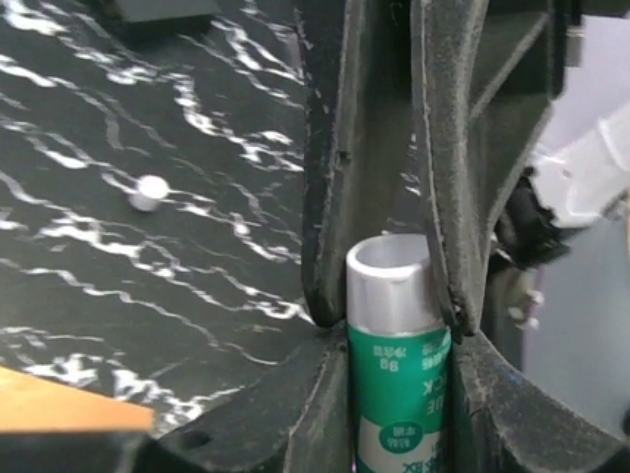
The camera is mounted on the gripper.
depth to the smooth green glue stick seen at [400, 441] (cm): 11.7
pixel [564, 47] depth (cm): 15.3
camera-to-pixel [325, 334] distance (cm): 12.3
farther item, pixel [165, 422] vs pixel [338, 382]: pixel [165, 422]
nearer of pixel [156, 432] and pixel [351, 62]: pixel [351, 62]
